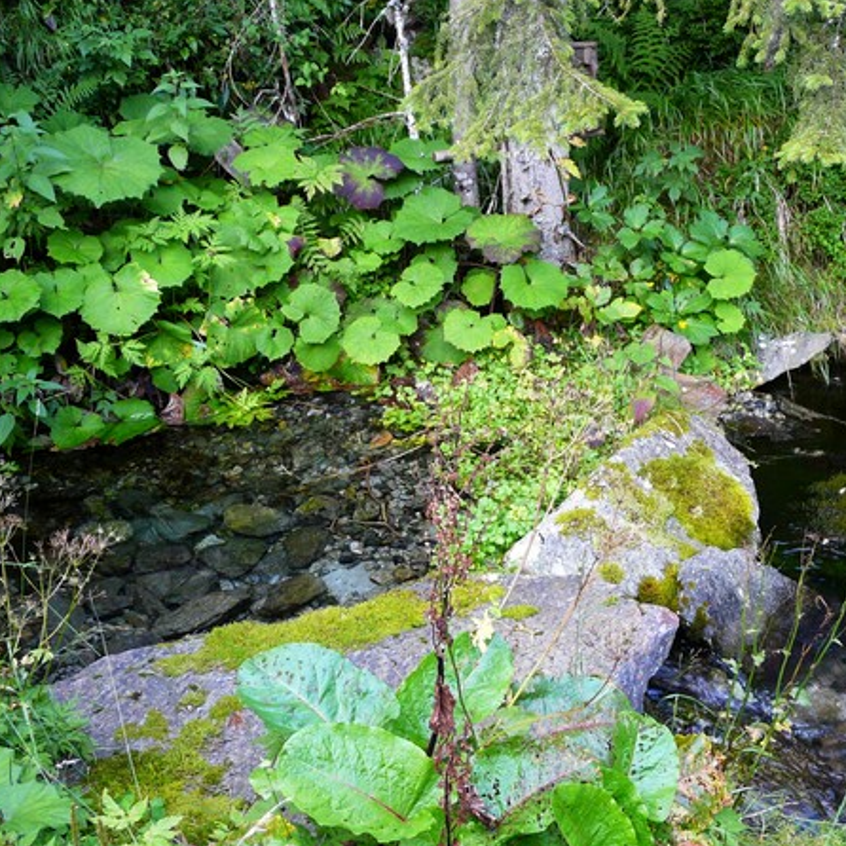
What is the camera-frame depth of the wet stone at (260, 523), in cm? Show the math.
Edge pixels: (222, 517), (289, 524)
True size across the view ≈ 37.4 cm
Size in pixels = √((289 - 222)² + (524 - 517)²) = 67 px
Focal length ≈ 960 px
Depth = focal length × true size / size in pixels = 960 × 37.4 / 67 = 535.9 cm
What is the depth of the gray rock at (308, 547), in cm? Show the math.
Edge pixels: (281, 543), (327, 543)
True size across the view ≈ 24.6 cm
Size in pixels = 327 - 281 = 46 px
Depth = focal length × true size / size in pixels = 960 × 24.6 / 46 = 513.4 cm
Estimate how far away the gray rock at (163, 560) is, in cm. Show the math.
Edge pixels: (134, 561), (192, 554)
True size across the view ≈ 30.9 cm
Size in pixels = √((192 - 134)² + (561 - 554)²) = 58 px
Depth = focal length × true size / size in pixels = 960 × 30.9 / 58 = 511.4 cm
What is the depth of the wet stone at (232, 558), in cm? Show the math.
Edge pixels: (197, 554), (266, 554)
True size across the view ≈ 36.3 cm
Size in pixels = 266 - 197 = 69 px
Depth = focal length × true size / size in pixels = 960 × 36.3 / 69 = 505.0 cm
